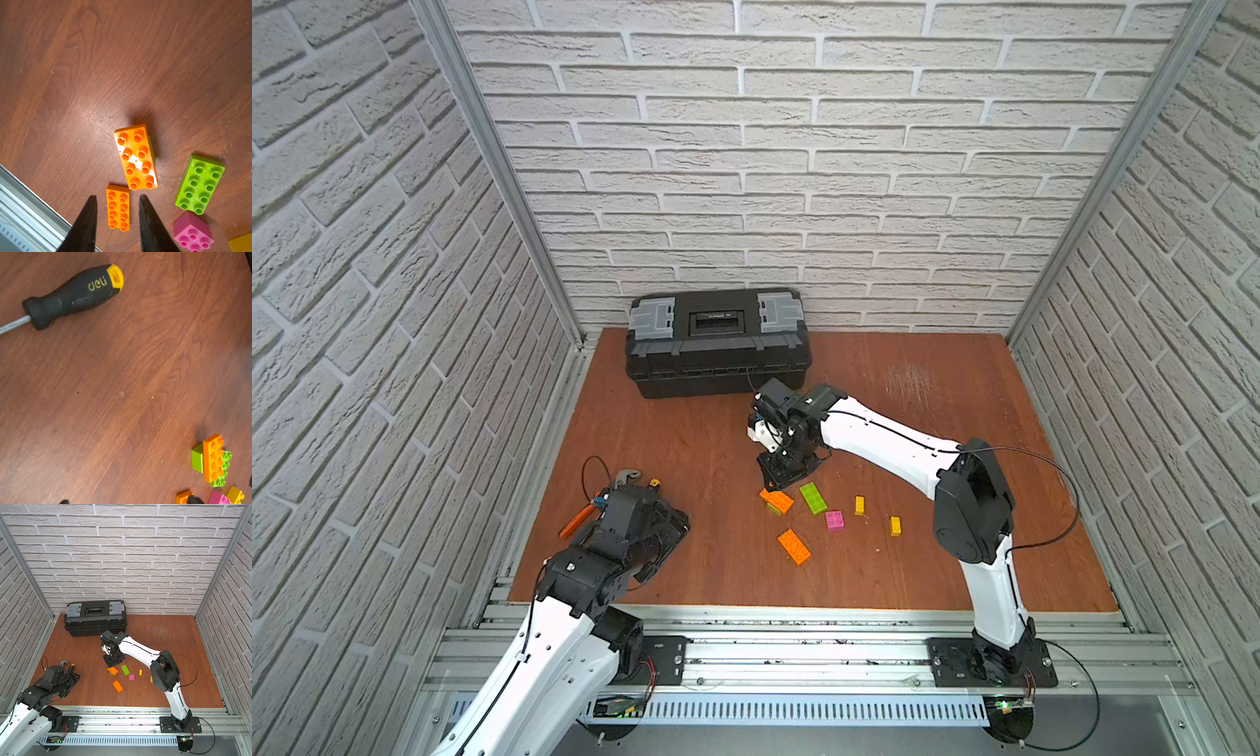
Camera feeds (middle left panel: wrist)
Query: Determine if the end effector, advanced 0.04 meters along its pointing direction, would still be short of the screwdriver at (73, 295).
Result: yes
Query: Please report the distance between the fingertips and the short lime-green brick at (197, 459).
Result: 20.7 centimeters
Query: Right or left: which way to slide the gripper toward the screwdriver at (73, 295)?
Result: left
